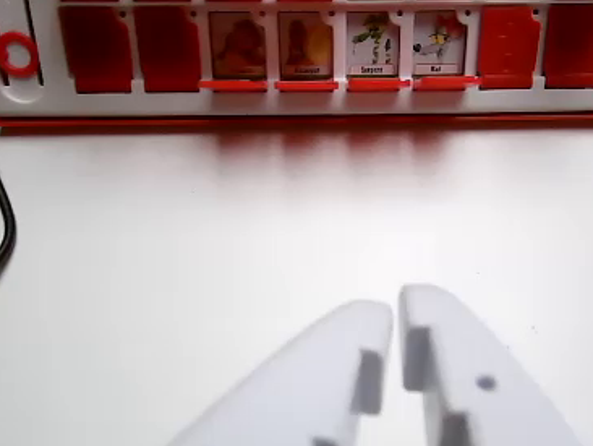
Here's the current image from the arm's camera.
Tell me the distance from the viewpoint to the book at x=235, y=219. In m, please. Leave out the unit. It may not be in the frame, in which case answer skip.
skip
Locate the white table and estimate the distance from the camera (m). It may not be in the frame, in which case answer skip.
x=300, y=234, 0.252 meters
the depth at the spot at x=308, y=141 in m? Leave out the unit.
0.277
